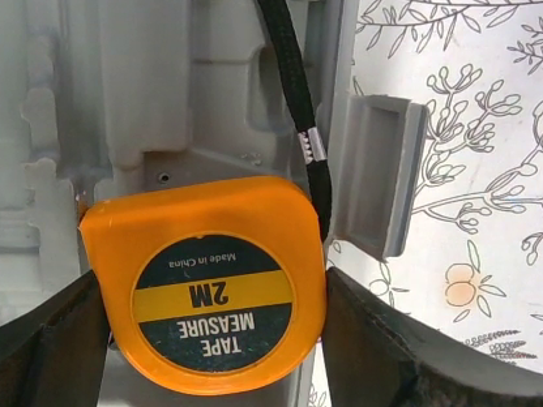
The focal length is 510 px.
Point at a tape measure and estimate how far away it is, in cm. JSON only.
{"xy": [210, 273], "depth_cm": 12.8}
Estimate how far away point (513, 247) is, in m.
0.174
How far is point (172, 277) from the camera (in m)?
0.128
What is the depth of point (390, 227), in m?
0.128
